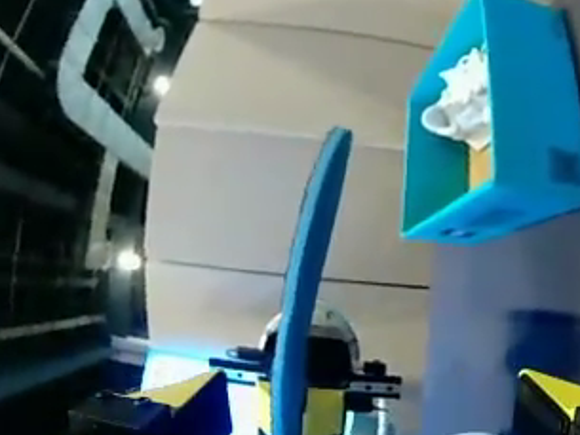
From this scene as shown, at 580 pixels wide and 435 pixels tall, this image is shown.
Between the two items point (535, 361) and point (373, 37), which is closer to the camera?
point (535, 361)

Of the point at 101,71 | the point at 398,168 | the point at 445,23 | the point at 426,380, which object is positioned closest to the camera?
the point at 426,380

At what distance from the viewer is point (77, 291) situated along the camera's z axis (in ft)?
17.274

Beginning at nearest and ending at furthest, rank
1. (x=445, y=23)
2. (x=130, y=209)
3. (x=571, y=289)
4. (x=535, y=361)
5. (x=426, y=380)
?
(x=571, y=289), (x=535, y=361), (x=426, y=380), (x=445, y=23), (x=130, y=209)

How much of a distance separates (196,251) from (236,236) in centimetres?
22.6

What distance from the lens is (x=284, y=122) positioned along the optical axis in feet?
6.233

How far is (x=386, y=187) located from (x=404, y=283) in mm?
499

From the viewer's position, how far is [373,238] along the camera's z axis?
192.5 cm

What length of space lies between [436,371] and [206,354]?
1.487 meters

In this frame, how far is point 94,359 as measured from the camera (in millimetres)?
5400

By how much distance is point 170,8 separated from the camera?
5094 millimetres

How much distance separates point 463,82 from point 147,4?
19.420 feet

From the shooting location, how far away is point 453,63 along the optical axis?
607 mm

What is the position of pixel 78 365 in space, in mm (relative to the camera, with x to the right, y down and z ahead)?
(-3284, 2121, 5150)

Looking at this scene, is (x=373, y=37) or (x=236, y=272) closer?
(x=236, y=272)

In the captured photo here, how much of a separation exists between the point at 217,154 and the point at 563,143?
169.5 cm

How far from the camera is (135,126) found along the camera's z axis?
19.167 feet

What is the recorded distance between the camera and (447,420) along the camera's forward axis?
2.322 ft

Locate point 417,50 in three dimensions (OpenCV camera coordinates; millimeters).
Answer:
(717, -1007, 2150)

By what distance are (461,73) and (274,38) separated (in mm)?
1796

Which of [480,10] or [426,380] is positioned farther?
[426,380]

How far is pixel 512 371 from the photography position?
499 mm

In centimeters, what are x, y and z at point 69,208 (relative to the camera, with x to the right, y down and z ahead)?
(-310.8, -15.4, 499.4)
